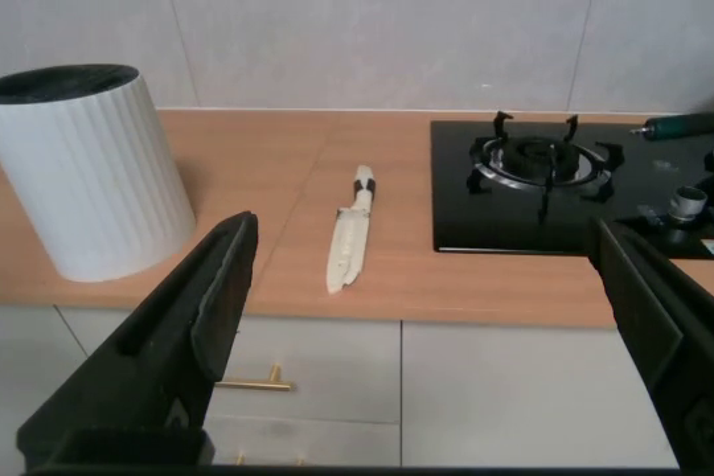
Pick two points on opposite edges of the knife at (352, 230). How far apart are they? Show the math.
Actual span ≈ 3.7 cm
Edges: (335, 227), (366, 233)
Span in the image = √((366 - 335)² + (233 - 227)²) = 32 px
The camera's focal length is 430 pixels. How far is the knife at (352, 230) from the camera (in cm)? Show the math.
Depth = focal length · actual span / span in the image = 430 · 3.7 / 32 = 49.7 cm
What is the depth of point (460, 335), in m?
0.494
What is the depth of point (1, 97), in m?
0.392
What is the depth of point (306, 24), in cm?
84.3
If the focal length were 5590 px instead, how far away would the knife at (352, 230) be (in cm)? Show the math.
Depth = focal length · actual span / span in the image = 5590 · 3.7 / 32 = 646.3 cm
